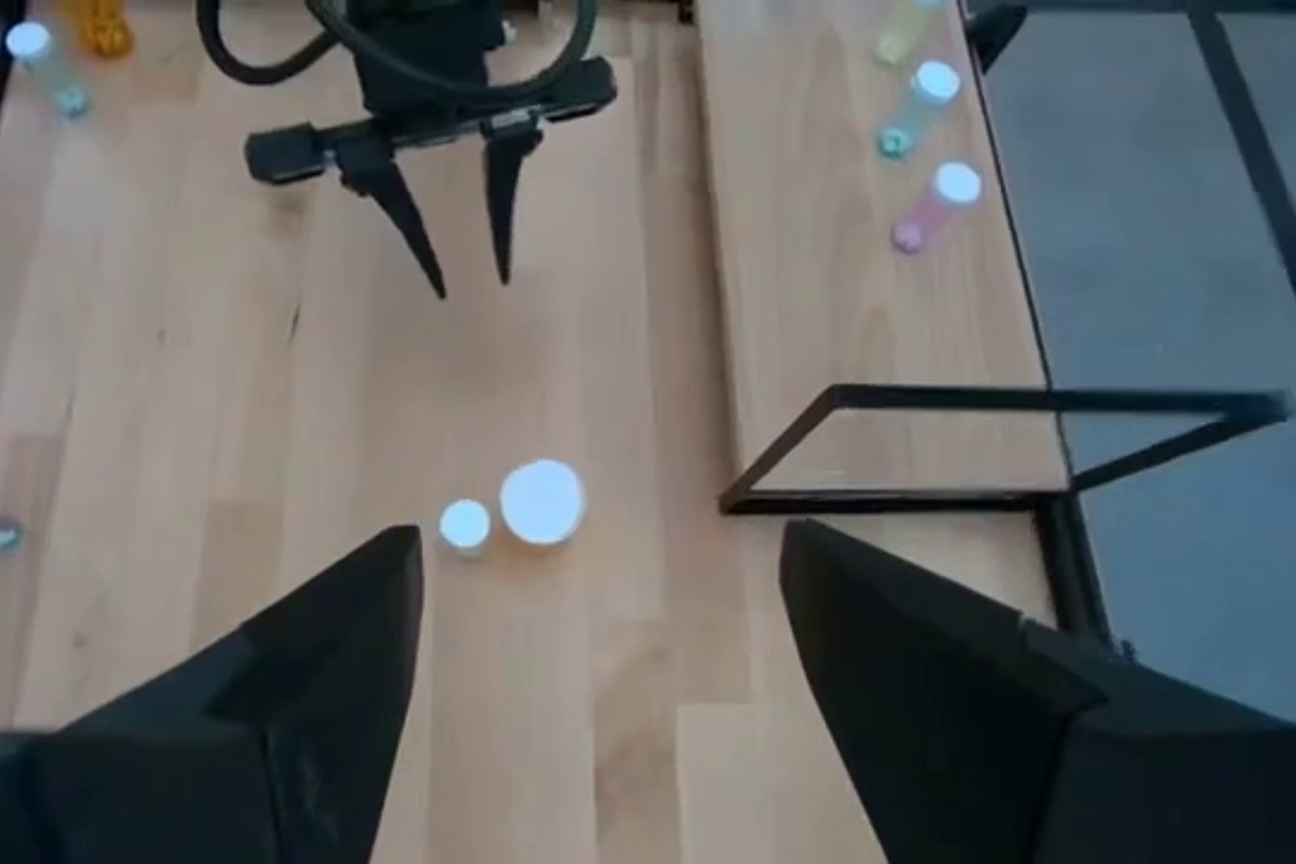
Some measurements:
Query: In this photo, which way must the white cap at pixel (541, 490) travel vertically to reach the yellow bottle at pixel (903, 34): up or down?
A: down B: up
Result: B
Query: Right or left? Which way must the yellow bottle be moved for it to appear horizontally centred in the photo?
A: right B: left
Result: B
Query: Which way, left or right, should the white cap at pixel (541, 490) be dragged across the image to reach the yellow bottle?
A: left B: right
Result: B
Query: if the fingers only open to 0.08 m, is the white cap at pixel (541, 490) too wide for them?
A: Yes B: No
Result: B
